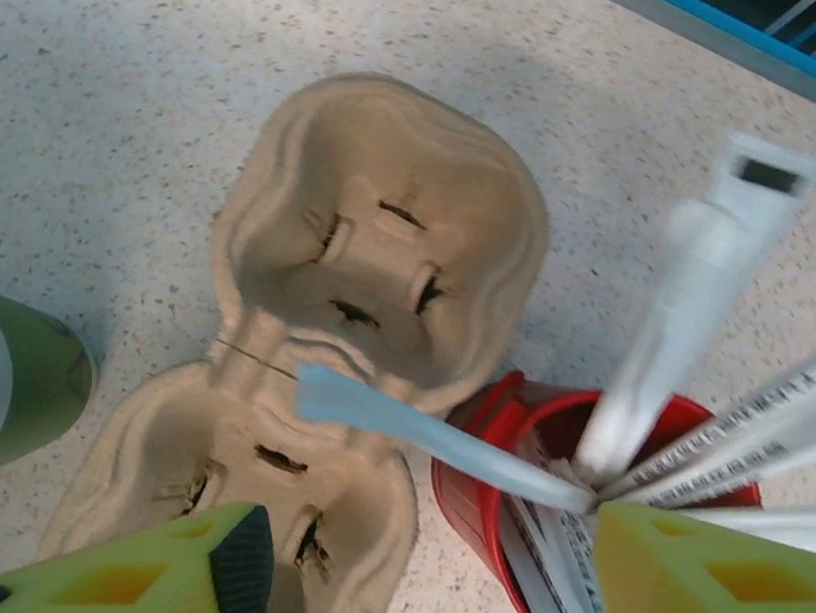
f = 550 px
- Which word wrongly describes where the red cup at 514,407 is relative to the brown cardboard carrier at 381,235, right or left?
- Left.
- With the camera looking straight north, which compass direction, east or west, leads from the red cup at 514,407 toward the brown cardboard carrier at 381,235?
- West.
